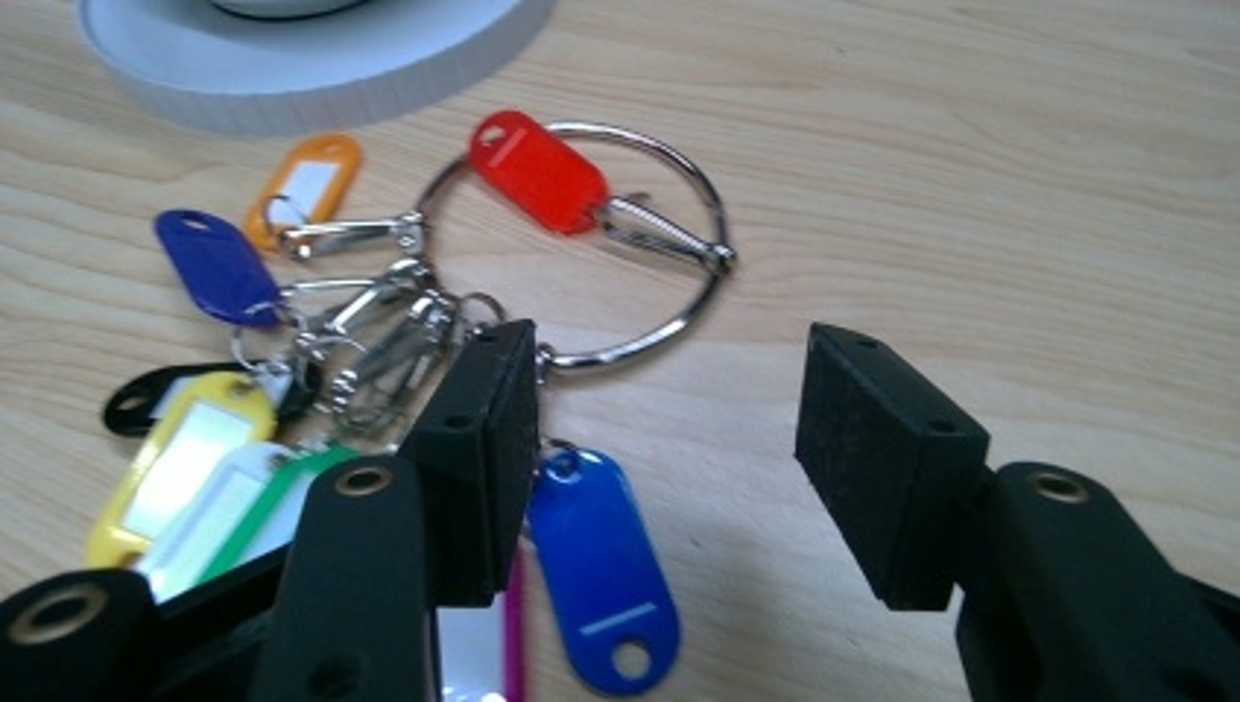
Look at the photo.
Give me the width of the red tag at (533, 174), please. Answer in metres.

Looks like 0.022 metres.

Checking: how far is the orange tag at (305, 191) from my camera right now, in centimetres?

It's roughly 18.1 centimetres from the lens.

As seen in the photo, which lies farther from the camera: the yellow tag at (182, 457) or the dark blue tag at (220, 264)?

Probably the dark blue tag.

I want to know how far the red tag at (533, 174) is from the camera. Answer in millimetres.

Roughly 177 millimetres from the viewpoint.

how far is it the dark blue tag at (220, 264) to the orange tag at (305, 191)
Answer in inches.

I get 1.4 inches.

